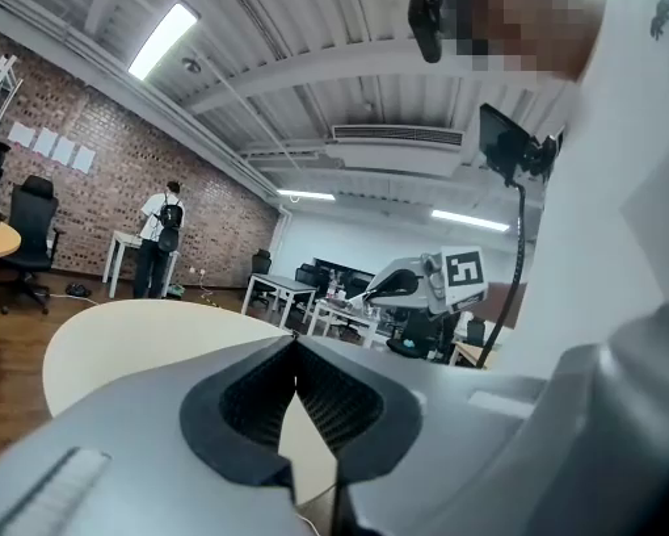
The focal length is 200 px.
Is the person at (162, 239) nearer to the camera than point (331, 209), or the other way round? person at (162, 239)
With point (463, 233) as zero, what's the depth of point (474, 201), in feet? -1.8
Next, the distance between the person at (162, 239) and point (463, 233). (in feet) 12.9
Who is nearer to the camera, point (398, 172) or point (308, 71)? point (308, 71)
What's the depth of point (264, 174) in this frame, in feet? 9.8
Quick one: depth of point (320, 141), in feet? 6.2
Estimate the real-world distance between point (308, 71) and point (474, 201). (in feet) 8.4
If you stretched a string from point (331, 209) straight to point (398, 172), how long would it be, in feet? 4.8
